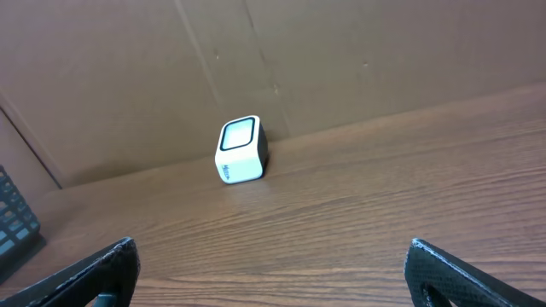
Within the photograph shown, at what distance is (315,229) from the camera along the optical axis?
0.361 m

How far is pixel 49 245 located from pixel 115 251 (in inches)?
26.84

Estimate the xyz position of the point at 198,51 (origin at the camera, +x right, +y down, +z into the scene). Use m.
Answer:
(-0.160, -0.224, 0.613)

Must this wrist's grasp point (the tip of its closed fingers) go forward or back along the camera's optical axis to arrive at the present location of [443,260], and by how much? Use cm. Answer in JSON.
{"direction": "back", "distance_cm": 2.0}

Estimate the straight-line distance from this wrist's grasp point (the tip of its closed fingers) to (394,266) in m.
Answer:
0.235

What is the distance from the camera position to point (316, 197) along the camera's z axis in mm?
422

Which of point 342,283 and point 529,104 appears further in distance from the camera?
point 529,104

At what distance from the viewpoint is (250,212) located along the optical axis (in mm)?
445

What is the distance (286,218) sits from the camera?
40.3 cm

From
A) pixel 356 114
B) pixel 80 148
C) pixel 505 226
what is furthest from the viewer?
pixel 80 148

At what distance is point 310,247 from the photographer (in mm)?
337

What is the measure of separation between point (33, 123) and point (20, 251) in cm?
47.8

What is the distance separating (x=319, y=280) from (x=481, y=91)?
0.488 metres

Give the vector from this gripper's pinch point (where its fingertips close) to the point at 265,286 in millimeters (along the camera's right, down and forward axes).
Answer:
(-5, 116, 213)

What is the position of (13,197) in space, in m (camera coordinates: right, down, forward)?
(-0.506, 0.089, 0.540)

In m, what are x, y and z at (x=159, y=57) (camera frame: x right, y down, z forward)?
(-0.257, -0.221, 0.641)

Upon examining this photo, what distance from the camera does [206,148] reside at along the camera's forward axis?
73.5 cm

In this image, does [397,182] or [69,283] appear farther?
[397,182]

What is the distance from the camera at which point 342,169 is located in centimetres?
46.4

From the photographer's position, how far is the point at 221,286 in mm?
329

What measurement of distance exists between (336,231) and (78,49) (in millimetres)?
743

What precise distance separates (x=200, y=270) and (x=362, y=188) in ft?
0.825

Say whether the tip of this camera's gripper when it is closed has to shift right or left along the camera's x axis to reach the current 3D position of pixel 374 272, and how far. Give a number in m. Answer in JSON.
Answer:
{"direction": "right", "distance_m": 0.106}

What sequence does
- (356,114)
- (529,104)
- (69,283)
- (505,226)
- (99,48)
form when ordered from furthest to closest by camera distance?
(99,48) → (356,114) → (529,104) → (505,226) → (69,283)

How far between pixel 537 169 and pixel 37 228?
0.853 m

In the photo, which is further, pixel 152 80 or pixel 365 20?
pixel 152 80

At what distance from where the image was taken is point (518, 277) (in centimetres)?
23.1
